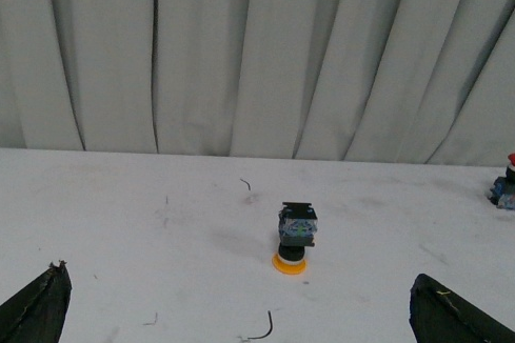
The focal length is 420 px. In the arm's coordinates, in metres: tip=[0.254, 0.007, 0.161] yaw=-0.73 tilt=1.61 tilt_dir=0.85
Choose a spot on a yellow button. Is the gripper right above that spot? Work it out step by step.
Yellow button: at (295, 237)
Where the gripper would land: below the picture
Gap right in the picture ≈ 0.103 m
Gap up in the picture ≈ 0.288 m
Picture right, in the arm's axes = (cos(yaw), sin(yaw)) = (cos(-0.73), sin(-0.73)) = (0.745, -0.667)
Picture up, in the arm's axes = (-sin(yaw), cos(yaw)) = (0.667, 0.745)
Move = gap right × picture right + gap up × picture up = 0.103 × (0.745, -0.667) + 0.288 × (0.667, 0.745) = (0.269, 0.146) m
Goal = tip + move = (0.254, 0.007) + (0.269, 0.146) = (0.523, 0.153) m
Length of the move = √(0.269² + 0.146²) = 0.306 m
Lined up (within 0.02 m)? 0.306 ≥ 0.02, so no
